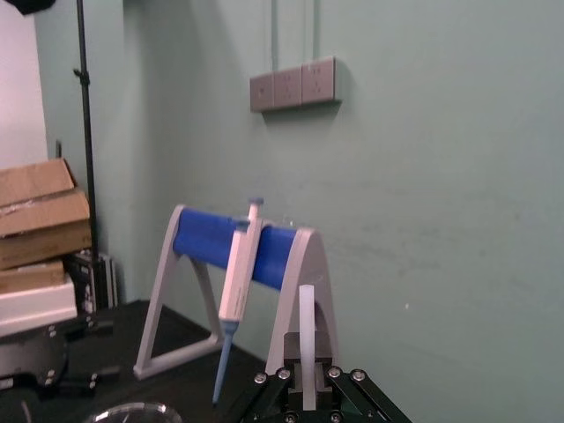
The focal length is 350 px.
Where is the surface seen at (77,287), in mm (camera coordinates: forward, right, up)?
(1653, -996, -340)

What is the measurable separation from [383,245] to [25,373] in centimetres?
61.8

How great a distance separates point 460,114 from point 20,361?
0.731 meters

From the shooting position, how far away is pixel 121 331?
0.700 metres

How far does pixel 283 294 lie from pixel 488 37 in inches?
21.82

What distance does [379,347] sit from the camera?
0.764 metres

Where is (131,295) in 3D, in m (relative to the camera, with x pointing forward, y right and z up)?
(1.589, -0.708, -0.362)

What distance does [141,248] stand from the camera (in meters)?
1.473

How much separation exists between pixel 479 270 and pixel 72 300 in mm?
1642

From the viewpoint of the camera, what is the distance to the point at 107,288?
162.7 cm

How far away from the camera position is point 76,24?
1762 millimetres

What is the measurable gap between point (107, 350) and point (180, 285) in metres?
0.687

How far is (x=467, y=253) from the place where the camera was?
62.7 cm

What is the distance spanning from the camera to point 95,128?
167.1 cm

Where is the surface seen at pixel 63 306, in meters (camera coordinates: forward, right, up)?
(1.541, -0.997, -0.400)

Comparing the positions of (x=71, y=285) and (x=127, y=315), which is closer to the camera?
(x=127, y=315)

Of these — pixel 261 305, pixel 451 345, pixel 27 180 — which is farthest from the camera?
pixel 27 180

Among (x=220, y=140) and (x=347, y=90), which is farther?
(x=220, y=140)

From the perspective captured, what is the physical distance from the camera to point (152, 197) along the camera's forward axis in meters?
1.366

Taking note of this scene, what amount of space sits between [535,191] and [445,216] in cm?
14.5

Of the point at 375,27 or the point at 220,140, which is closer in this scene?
the point at 375,27

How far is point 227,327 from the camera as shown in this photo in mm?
401

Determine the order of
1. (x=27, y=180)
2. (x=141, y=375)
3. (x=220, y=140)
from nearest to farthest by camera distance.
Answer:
(x=141, y=375) → (x=220, y=140) → (x=27, y=180)
